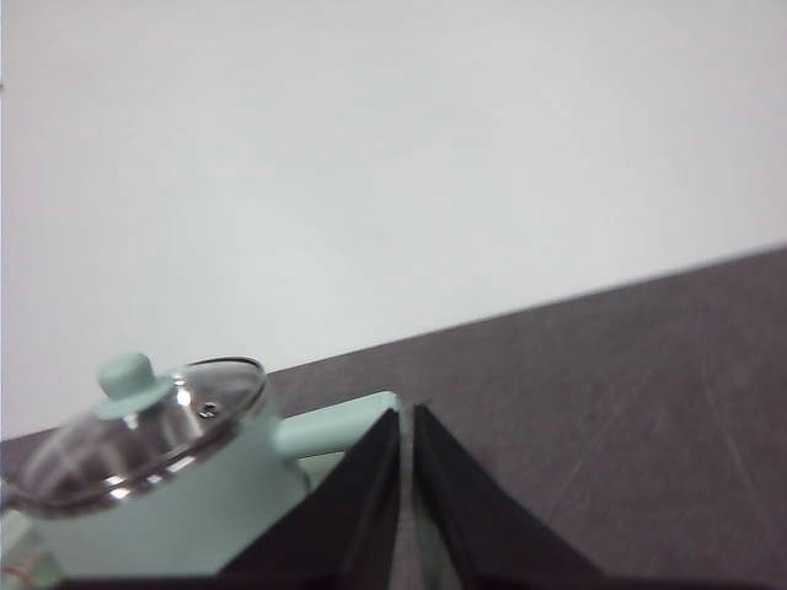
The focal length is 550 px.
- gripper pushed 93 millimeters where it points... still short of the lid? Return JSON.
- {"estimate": true}
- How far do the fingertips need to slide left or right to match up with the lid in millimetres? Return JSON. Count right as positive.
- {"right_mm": -145}
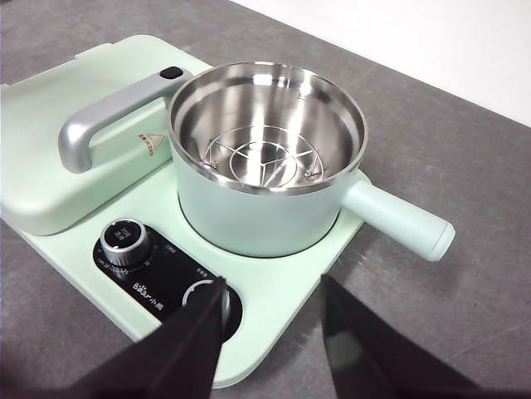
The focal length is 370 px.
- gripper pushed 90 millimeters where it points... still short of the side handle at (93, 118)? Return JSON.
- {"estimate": true}
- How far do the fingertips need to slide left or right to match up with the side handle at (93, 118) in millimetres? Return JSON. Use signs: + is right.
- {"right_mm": -138}
